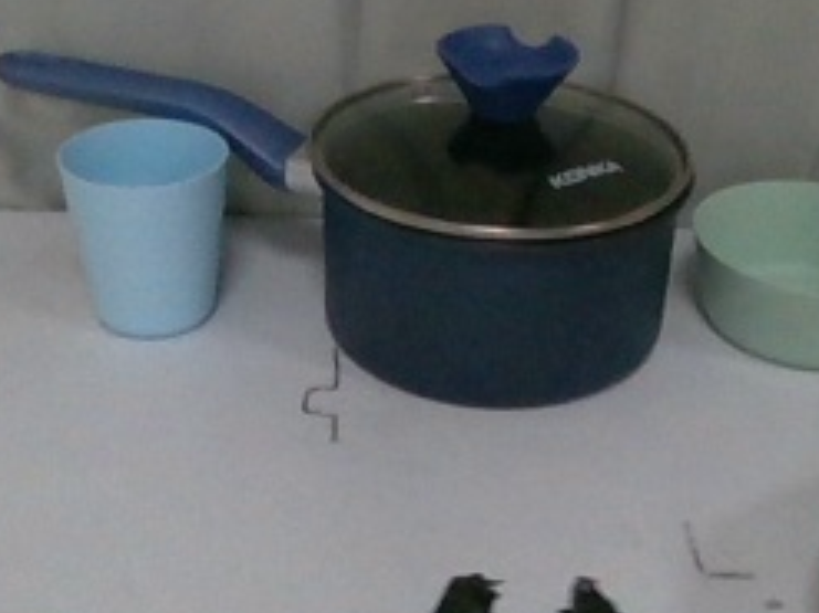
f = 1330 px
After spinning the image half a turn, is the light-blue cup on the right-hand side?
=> Yes.
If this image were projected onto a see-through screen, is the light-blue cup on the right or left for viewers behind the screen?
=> Right.
